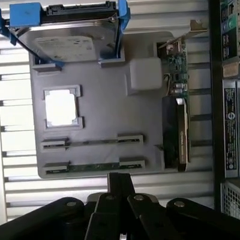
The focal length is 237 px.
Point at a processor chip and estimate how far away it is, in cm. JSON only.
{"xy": [60, 108], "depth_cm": 34.2}
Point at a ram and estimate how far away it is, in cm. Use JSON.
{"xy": [89, 168], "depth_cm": 35.2}
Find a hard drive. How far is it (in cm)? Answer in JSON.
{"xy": [66, 42], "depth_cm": 25.1}
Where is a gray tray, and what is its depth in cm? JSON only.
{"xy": [108, 112], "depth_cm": 35.3}
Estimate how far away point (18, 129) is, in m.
0.37
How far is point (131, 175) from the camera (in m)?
0.36
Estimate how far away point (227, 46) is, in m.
0.32
